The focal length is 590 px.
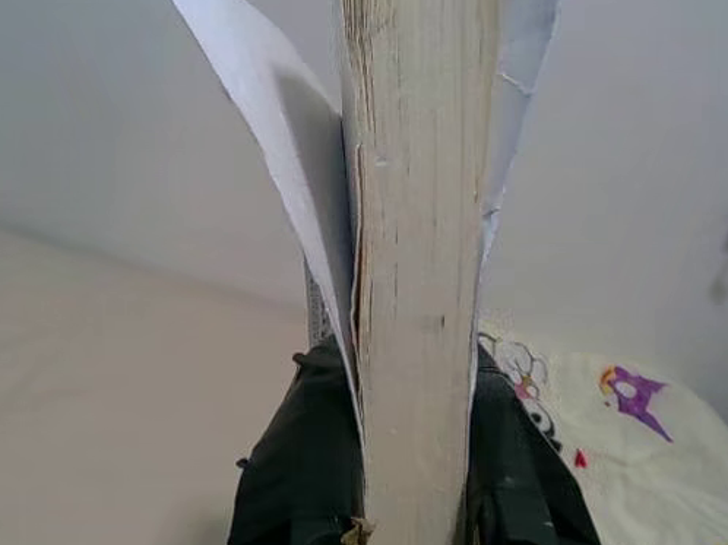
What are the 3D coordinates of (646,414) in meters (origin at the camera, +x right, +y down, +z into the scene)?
(0.400, 0.201, 0.862)

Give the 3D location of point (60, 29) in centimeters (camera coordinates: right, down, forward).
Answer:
(-40.7, -32.5, 77.0)

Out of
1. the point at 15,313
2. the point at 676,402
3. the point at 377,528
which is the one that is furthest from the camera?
the point at 676,402

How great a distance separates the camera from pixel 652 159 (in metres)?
0.867

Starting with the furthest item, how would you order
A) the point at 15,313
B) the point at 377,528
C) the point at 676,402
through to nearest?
the point at 676,402 > the point at 15,313 > the point at 377,528

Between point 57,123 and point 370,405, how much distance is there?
88.3cm

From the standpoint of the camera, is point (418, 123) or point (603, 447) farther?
point (603, 447)

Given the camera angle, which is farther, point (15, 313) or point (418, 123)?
point (15, 313)

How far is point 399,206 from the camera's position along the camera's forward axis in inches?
2.86

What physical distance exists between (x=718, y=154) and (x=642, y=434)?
1.349 ft

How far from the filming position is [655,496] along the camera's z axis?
0.719 m

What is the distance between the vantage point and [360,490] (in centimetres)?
6.4

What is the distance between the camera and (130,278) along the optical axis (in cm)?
84.7

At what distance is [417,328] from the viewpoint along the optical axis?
0.231 ft

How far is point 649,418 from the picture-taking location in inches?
33.81

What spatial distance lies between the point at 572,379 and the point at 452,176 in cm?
86.5

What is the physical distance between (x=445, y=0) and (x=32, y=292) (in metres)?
0.817

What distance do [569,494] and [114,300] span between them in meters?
0.811

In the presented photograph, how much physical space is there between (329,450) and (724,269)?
1.009 meters

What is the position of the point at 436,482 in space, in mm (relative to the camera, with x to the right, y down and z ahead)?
(8, 24, 69)

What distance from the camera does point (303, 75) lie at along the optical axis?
4.00 inches

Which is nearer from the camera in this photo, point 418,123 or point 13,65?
point 418,123

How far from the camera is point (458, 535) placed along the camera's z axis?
0.069 metres
